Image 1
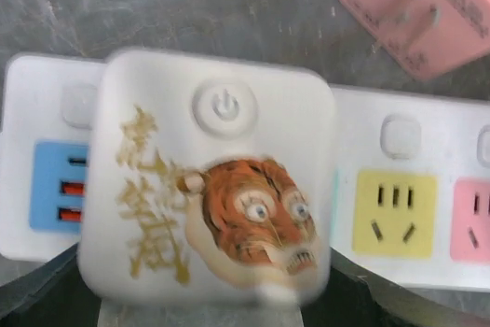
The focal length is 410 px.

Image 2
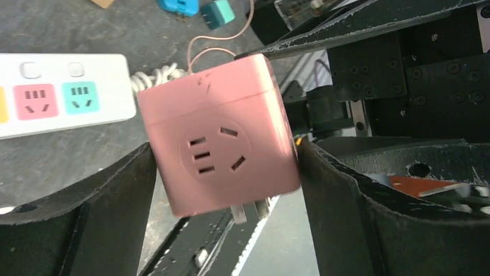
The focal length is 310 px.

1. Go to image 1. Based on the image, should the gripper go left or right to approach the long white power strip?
right
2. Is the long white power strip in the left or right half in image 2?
left
